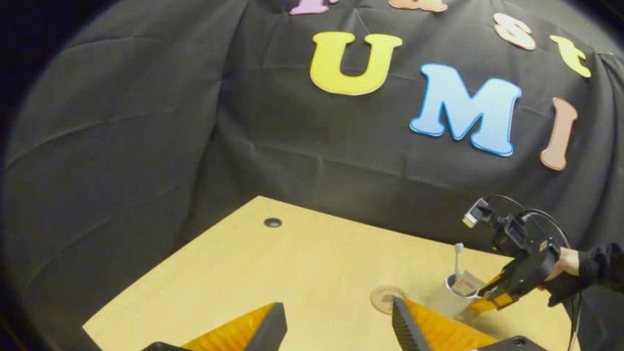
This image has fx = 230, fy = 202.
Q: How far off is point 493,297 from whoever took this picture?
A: It's about 26.9 centimetres away.
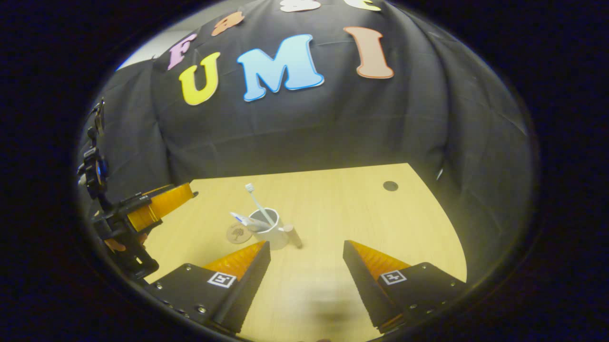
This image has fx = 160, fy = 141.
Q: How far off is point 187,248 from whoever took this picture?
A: It's about 33.3 centimetres away.
